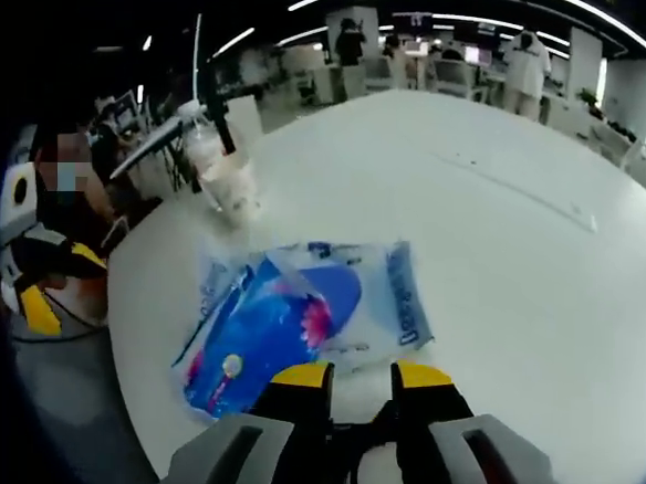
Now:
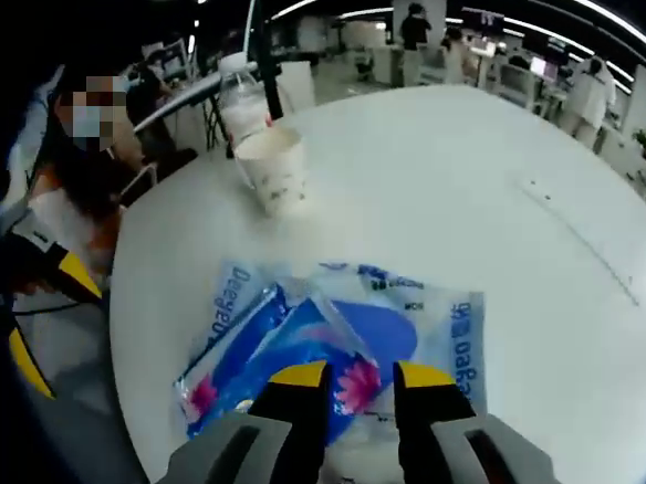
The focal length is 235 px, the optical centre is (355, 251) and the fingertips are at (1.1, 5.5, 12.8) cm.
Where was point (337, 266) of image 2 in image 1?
[291, 247]
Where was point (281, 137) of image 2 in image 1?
[236, 159]
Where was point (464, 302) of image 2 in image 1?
[395, 250]
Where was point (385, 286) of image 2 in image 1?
[329, 253]
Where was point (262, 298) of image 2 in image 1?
[236, 281]
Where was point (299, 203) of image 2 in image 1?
[256, 211]
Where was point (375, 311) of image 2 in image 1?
[324, 270]
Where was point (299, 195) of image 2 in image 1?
[256, 204]
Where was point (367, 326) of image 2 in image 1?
[319, 282]
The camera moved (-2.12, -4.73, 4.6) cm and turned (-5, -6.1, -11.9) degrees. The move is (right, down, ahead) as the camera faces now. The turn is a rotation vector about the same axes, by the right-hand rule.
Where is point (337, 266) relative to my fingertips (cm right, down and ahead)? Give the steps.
Match in image 1: (291, 247)
Lens distortion: small
Corrected for the turn = (291, 247) rotated by (5, 6.1, 11.9) degrees = (321, 216)
Shift in y = 216 − 266 = -50 px
Pixels from centre = 216 − 251 = -35 px
Depth = (focal length × move down − pixels from centre × move ahead) ÷ shift = (235 × (-4.73) − (-35) × 4.6) ÷ (-50) = (-1111.55 − (-161)) ÷ (-50) = -950.55 ÷ (-50) = 19.0 cm
Right of the camera = (x − centre x) × depth ÷ focal length = (337 − 355) × 19.0 ÷ 235 = -1.5 cm
Down from the camera = (y − centre y) × depth ÷ focal length = (266 − 251) × 19.0 ÷ 235 = 1.2 cm
Offset = (right, down, depth) − fingertips = (-1.5, 1.2, 19.0) − (1.1, 5.5, 12.8) = (-2.6, -4.3, 6.2) cm
Between the fingers? no
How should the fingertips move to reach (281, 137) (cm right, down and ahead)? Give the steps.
Match in image 1: (236, 159)
Lens distortion: too large to triangulate
Depth by eye ≈ 21.1 cm
Right of the camera ≈ -7.6 cm
Down from the camera ≈ -11.7 cm
Offset = (right, down, depth) − fingertips = (-7.6, -11.7, 21.1) − (1.1, 5.5, 12.8) = (-8.7, -17.2, 8.3) cm
Between the fingers? no
